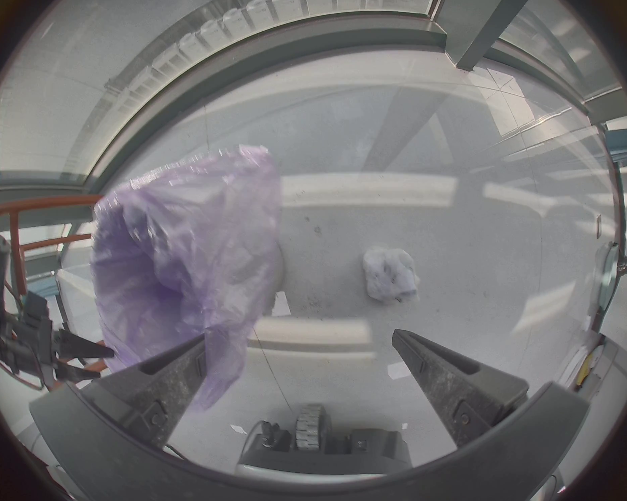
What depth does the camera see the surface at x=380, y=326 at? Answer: Depth: 13.0in.
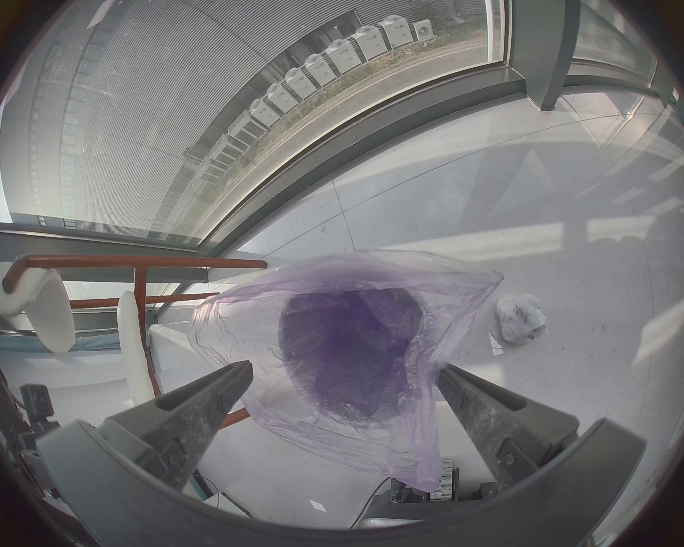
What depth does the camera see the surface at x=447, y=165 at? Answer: Depth: 14.8in.
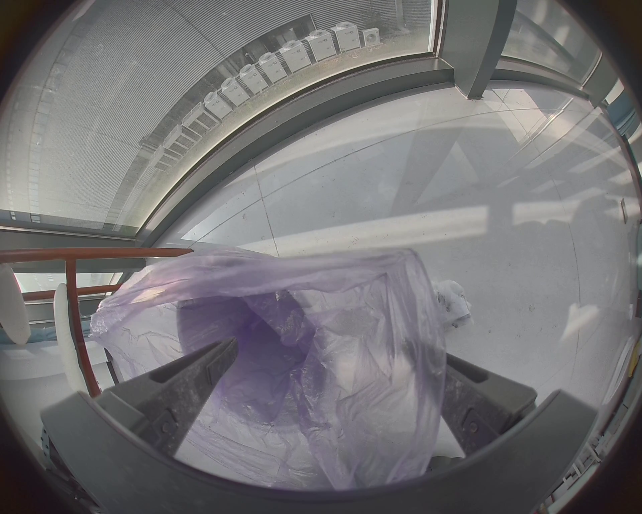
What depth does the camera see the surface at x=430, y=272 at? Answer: Depth: 12.4in.
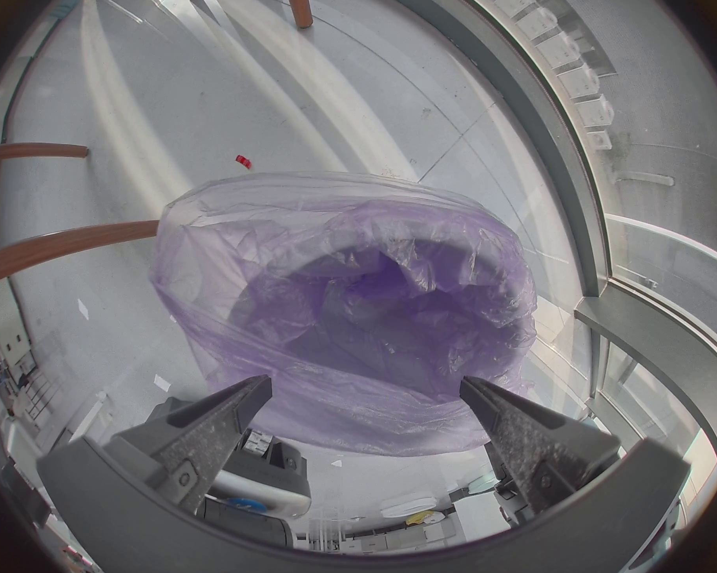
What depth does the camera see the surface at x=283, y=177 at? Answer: Depth: 10.8in.
